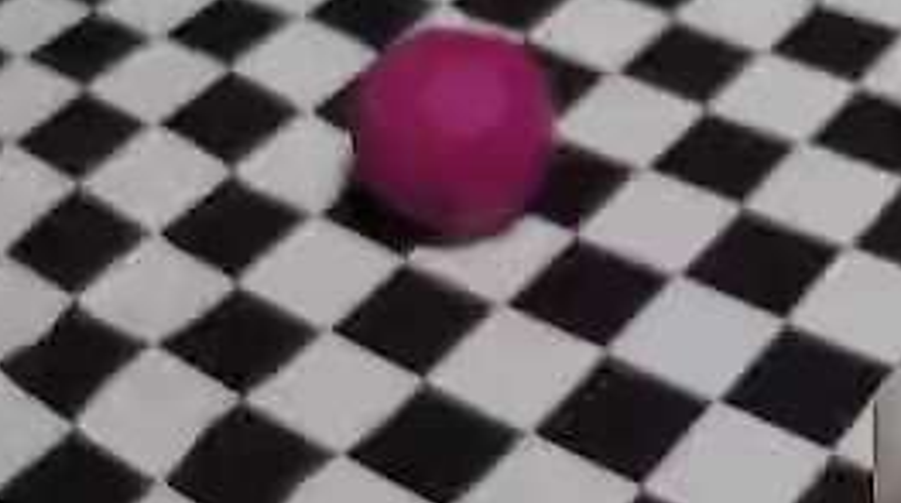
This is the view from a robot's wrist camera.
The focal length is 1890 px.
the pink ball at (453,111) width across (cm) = 3.2
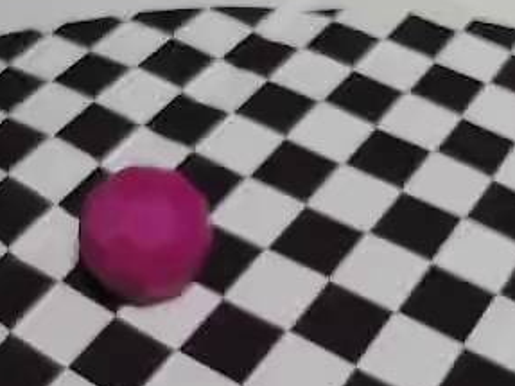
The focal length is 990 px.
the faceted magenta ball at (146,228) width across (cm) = 3.3
